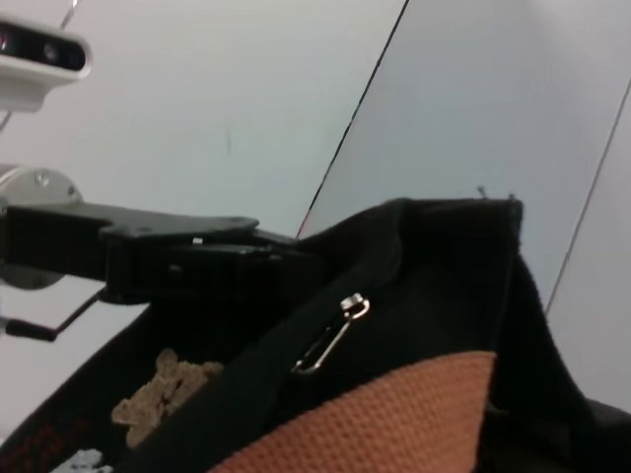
Prompt: The surface at <391, 60> to the surface at <96, 87>, how far (millimeters)? Digits only.
Response: 360

Prompt: dist the surface at <415, 15> to the surface at <43, 355> (millimeters)? Digits only.
Response: 612

Prompt: camera distance: the surface at <415, 15> less than the surface at <538, 259>? (Y/N)
Response: N

Prompt: How far back from the lens is the surface at <43, 355> (millimeters)? Digits only.
Response: 691

Prompt: What's the length of the vector from the surface at <240, 198> to the surface at <287, 161> (millimeters)? Digits only.
Response: 80

Prompt: Work out how far the surface at <96, 87> is from the camera's viewpoint. (in millimeters) Digits only.
Response: 678

